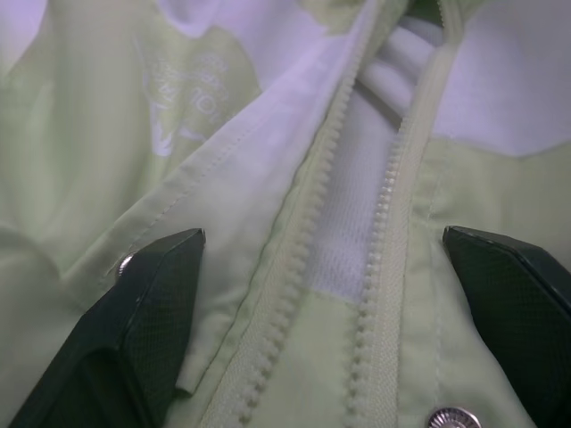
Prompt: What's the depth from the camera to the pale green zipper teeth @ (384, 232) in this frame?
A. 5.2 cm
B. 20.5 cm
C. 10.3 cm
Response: C.

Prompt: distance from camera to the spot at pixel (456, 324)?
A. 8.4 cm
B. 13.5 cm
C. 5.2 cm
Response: A.

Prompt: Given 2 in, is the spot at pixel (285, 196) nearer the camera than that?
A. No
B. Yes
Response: A.

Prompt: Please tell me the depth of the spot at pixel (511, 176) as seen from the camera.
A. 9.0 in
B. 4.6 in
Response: B.

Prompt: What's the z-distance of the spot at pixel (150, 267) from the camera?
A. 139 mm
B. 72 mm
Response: B.

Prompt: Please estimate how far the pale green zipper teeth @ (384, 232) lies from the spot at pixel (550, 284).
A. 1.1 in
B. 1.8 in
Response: B.

